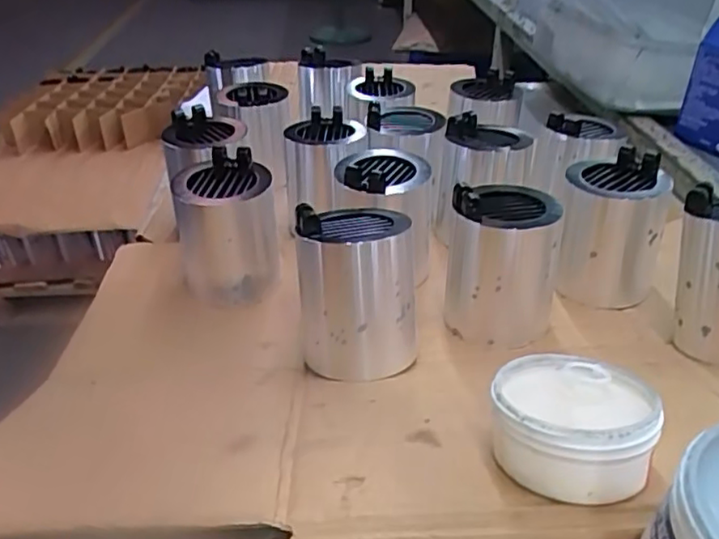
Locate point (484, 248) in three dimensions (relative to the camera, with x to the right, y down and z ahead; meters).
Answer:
(0.096, -0.016, 0.473)

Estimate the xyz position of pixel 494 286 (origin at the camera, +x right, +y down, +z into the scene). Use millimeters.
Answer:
(106, 13, 485)

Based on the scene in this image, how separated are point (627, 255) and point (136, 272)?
18.39 inches

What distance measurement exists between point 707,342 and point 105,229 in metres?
1.55

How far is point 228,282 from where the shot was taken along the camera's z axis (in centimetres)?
56.4

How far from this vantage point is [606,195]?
528 mm

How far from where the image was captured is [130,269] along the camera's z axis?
2.033 feet

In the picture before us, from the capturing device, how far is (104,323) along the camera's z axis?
54.7 cm

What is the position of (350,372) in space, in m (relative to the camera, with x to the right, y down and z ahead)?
(-0.006, 0.078, 0.464)

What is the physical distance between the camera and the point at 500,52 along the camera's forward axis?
1.75m

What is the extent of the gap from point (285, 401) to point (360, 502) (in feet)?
0.45

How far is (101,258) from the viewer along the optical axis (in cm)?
179.1

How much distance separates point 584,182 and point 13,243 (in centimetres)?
164.4

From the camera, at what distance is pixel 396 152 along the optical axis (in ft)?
1.94

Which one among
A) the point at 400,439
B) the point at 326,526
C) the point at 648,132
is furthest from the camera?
the point at 648,132

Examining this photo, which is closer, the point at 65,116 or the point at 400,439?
the point at 400,439

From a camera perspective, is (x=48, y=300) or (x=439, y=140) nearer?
(x=439, y=140)

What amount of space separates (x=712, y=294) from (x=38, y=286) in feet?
5.50

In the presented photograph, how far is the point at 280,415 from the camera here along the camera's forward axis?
417 mm

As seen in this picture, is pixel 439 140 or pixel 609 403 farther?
pixel 439 140

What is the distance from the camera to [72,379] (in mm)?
493

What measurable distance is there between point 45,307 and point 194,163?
1386mm

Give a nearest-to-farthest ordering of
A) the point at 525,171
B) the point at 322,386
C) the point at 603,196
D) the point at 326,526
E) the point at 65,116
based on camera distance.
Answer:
the point at 326,526, the point at 322,386, the point at 603,196, the point at 525,171, the point at 65,116
